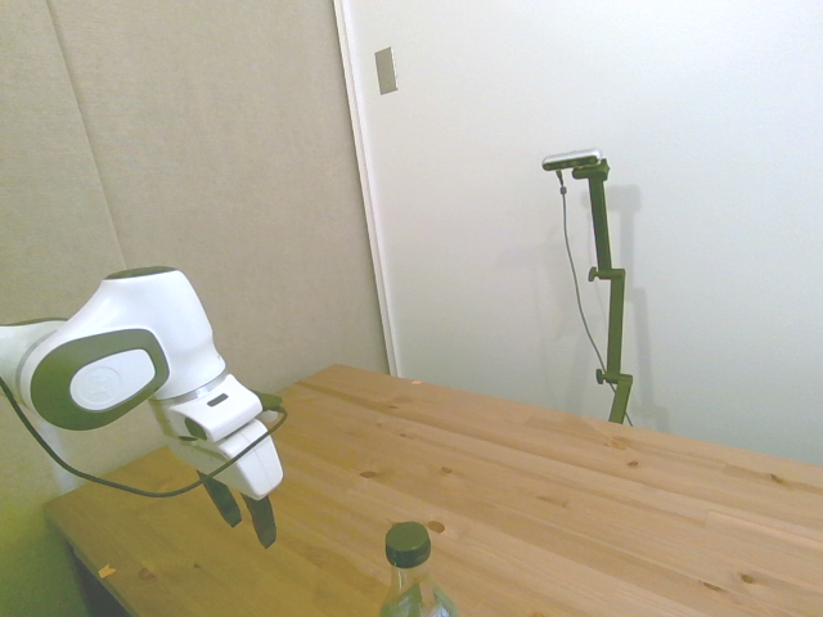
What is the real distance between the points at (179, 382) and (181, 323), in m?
0.061
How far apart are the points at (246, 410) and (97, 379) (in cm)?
13.7
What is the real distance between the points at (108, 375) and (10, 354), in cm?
12.7
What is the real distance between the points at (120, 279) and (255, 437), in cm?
20.4
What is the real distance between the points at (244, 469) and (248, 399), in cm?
7.1
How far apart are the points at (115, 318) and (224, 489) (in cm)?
27.8
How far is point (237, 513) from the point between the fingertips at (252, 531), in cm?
4.0
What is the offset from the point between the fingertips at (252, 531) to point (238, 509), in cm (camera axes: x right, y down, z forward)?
-2.7, -1.6, 2.8
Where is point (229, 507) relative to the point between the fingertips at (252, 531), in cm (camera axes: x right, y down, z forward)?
-3.5, -2.3, 1.8
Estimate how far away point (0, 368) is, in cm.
49.0
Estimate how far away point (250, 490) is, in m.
0.520
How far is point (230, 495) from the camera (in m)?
0.645
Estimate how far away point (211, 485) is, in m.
0.625
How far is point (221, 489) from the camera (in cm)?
63.5
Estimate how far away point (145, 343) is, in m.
0.473
